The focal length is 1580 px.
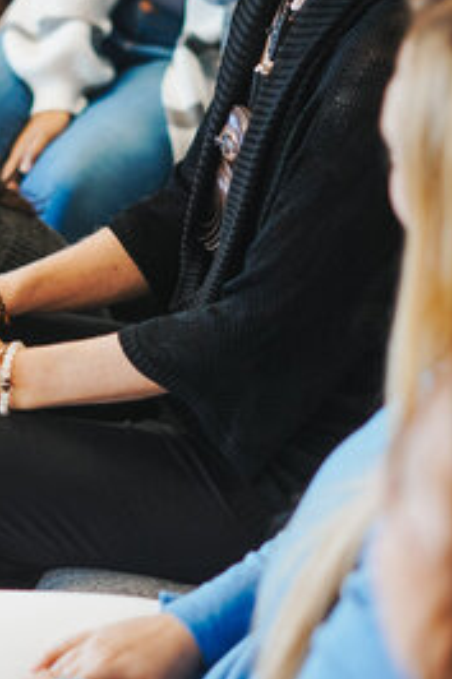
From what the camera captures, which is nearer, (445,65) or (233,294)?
(445,65)

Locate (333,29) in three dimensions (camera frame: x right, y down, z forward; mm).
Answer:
(109, -317, 1647)

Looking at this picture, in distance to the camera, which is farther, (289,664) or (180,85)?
(180,85)

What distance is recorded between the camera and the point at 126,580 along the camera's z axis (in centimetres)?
166

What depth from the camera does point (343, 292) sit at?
1619 mm

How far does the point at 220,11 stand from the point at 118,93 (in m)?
0.26

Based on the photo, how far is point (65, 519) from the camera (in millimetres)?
1672

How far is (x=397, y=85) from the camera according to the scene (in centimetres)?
103

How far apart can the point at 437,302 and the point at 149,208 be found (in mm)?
997

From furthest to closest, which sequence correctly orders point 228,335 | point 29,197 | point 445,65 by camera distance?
point 29,197 → point 228,335 → point 445,65

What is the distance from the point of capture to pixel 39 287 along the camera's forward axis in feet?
6.13

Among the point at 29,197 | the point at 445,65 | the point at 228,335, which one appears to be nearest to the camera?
the point at 445,65

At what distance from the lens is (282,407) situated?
1654mm

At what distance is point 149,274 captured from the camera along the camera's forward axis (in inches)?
76.7

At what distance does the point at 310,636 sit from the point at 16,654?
0.39 meters

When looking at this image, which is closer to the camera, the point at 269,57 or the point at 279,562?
the point at 279,562

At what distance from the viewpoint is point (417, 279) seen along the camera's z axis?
1010 millimetres

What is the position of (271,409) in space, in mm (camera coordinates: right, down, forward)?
(48, 74, 1654)

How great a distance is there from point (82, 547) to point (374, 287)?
1.36ft

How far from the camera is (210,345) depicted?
1639mm

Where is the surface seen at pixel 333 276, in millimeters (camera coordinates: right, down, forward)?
(108, -63, 1608)

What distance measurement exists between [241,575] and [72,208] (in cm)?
126

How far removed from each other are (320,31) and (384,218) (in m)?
0.21
